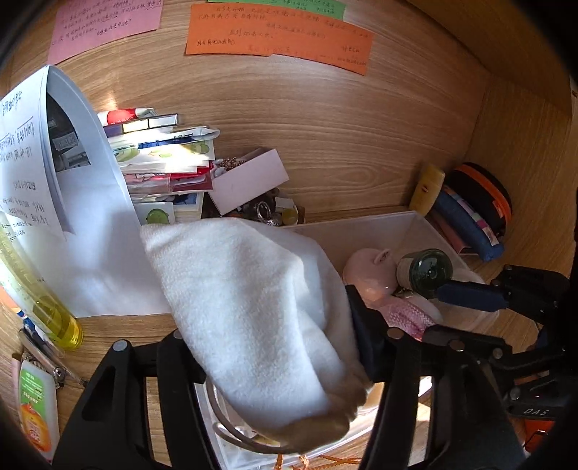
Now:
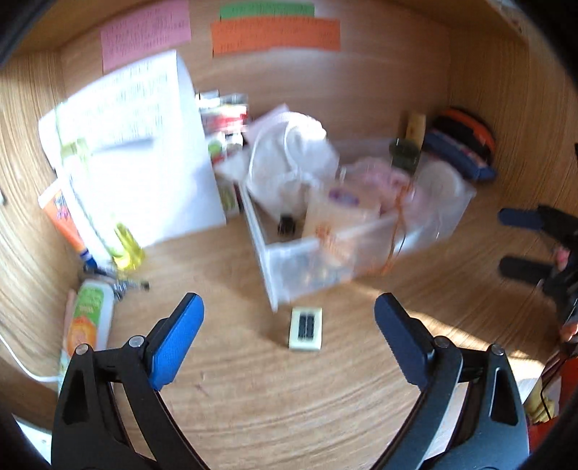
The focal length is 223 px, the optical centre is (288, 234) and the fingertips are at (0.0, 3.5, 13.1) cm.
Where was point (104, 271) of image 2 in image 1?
[43, 341]
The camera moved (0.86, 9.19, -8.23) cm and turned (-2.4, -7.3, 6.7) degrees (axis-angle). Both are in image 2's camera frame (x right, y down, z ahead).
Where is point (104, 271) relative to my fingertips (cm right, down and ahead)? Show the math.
Same point in image 1: (43, 341)
Lens distortion: too large to triangulate
Depth ≈ 21.4 cm
Right of the camera ≈ -24.1 cm
Down from the camera ≈ 4.8 cm
From the fingertips = (right, down, depth) - fingertips = (-24.1, 4.8, 21.4) - (0.0, 3.5, 13.1) = (-24.1, 1.3, 8.3) cm
Between the fingers? no
